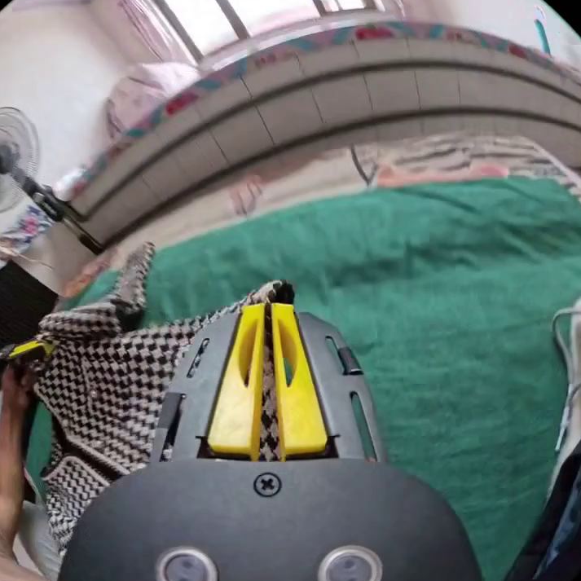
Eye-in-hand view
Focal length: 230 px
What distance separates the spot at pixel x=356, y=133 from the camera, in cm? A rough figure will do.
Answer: It's 101 centimetres away.
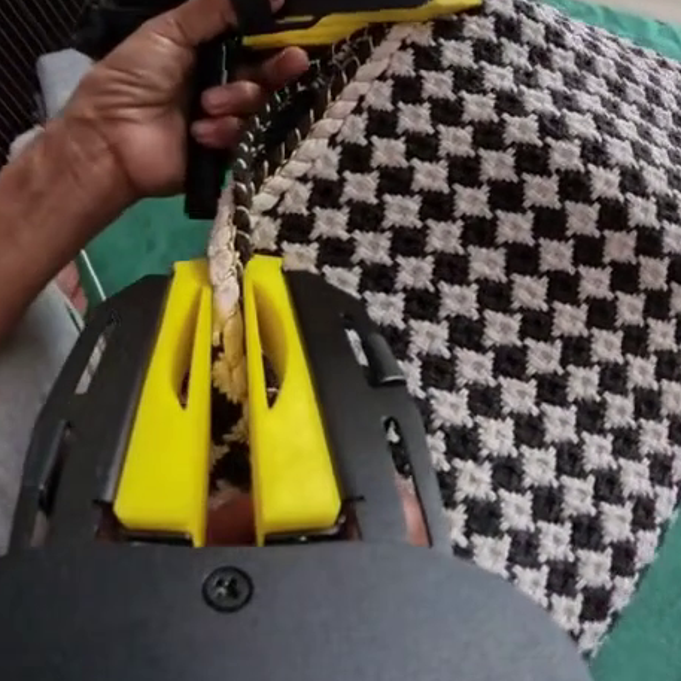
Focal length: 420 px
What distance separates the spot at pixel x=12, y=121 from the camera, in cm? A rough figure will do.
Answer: It's 74 centimetres away.
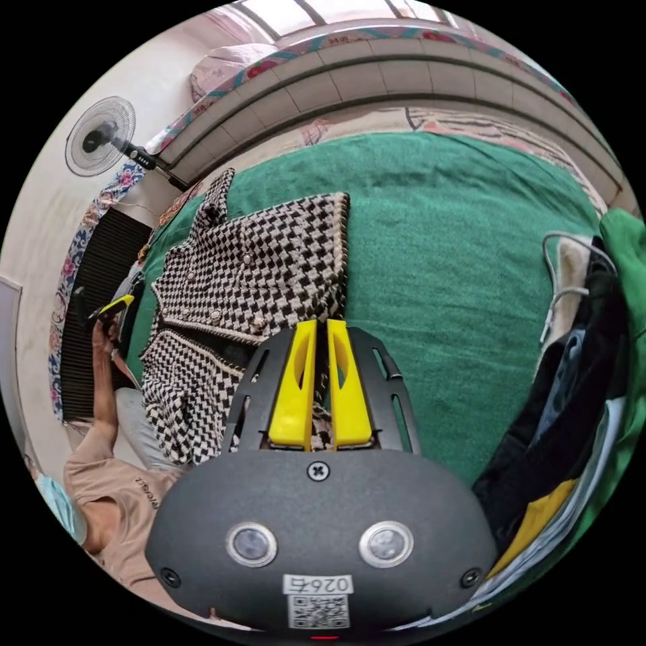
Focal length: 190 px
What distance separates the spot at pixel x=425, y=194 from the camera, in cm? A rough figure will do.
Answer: It's 27 centimetres away.
